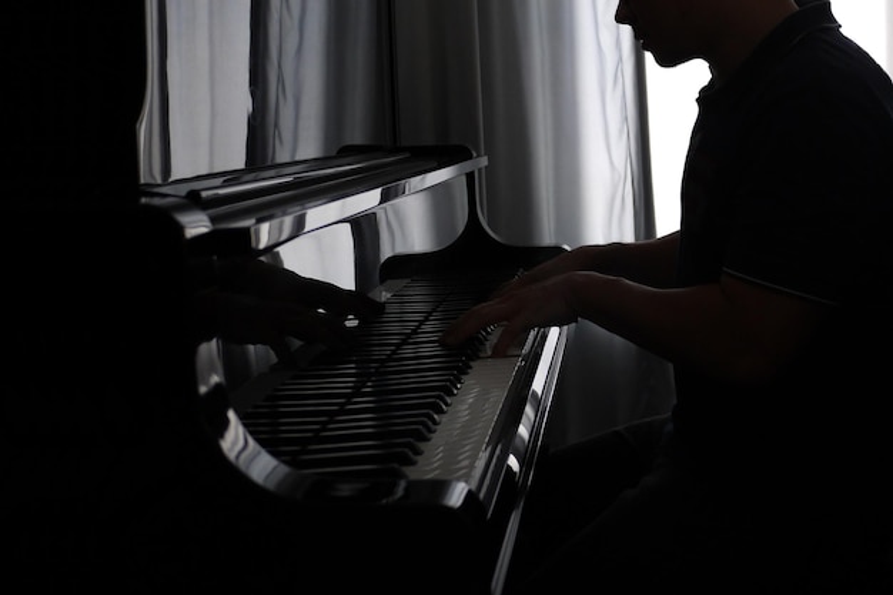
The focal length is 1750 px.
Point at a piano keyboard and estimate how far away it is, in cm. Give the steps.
Pixel: (391, 394)
Edges: (268, 451), (514, 357)
Size in pixels = sqrt((514 - 268)^2 + (451 - 357)^2) = 263 px
Physical size: about 34.9 cm
Distance from the camera = focal length * physical size / size in pixels = 1750 * 34.9 / 263 = 232.2 cm
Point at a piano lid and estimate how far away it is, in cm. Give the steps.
Pixel: (303, 194)
Edges: (146, 203), (485, 157)
Size in pixels = sqrt((485 - 146)^2 + (203 - 157)^2) = 342 px
Physical size: about 44.7 cm
Distance from the camera = focal length * physical size / size in pixels = 1750 * 44.7 / 342 = 228.7 cm
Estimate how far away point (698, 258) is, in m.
2.733
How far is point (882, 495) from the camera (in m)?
2.543
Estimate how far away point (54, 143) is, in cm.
200.0
